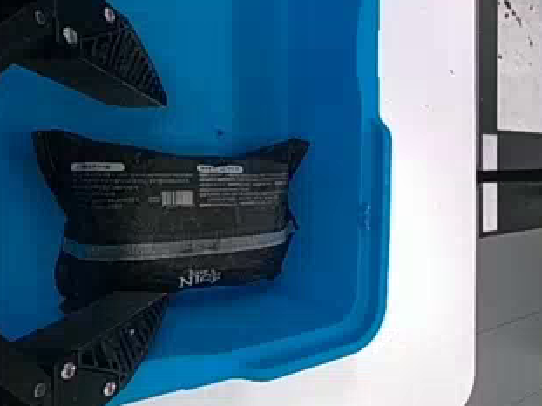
Prompt: Let me know the depth of the black package at <176, 211>.
Response: That's 18.6 centimetres.

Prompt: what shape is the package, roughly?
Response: roughly rectangular, with pointy corners

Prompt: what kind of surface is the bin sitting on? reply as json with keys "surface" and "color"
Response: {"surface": "table", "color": "white"}

Prompt: whats closer to the camera the spot at <46, 114> or the spot at <466, 344>
Response: Should be the spot at <46, 114>.

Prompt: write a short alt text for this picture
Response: a robot gripper reaches toward a black package with printed text in a blue bin.

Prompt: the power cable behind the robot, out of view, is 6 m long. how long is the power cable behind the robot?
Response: the power cable is 6 m long.

